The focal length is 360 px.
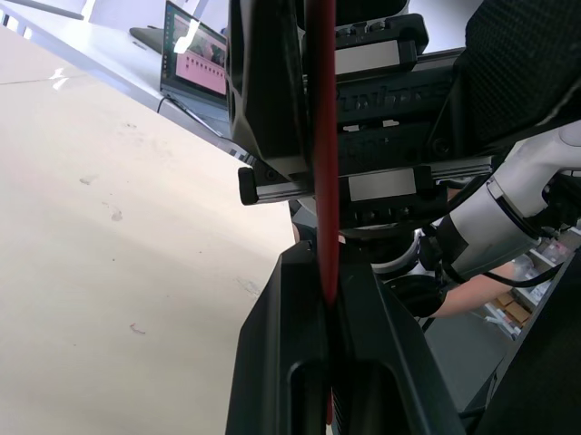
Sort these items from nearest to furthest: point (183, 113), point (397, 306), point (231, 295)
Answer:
point (397, 306), point (231, 295), point (183, 113)

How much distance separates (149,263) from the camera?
29.5cm

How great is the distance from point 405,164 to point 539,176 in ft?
0.644

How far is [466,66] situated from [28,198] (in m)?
0.310

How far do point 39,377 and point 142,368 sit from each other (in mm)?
52

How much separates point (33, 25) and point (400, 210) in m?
1.075

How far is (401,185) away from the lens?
0.360ft

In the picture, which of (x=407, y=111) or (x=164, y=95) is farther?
(x=164, y=95)

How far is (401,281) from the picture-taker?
0.310 m

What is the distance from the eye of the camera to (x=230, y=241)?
407mm

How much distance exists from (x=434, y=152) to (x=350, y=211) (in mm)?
32

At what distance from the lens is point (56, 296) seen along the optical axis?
21.7cm

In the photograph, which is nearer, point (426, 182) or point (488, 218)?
point (426, 182)

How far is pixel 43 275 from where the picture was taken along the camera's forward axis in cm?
22.4

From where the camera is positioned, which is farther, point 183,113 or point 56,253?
point 183,113

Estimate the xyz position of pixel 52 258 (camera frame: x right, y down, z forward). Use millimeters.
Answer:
(-160, 26, 239)

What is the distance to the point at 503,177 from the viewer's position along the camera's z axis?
26.5cm

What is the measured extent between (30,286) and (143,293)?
2.78 inches

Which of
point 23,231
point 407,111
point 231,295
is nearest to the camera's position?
point 407,111

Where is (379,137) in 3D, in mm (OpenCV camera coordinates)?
(26, -24, 103)

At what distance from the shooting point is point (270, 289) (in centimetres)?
7.0

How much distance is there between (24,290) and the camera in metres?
0.208

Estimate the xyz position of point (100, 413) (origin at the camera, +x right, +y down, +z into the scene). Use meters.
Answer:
(-0.093, 0.095, 0.175)
